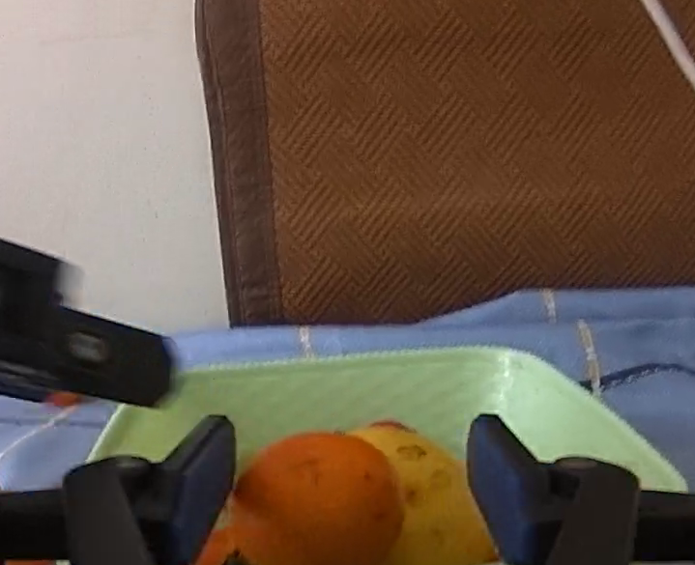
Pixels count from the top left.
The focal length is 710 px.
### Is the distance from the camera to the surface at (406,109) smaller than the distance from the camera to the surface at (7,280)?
No

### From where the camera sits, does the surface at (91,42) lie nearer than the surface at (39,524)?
No

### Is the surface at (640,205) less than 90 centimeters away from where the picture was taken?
Yes

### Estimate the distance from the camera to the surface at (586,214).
Close to 43.3 centimeters.

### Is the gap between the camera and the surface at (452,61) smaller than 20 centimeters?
No

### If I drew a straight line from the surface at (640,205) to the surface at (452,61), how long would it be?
Roughly 15.0 centimeters in a straight line.

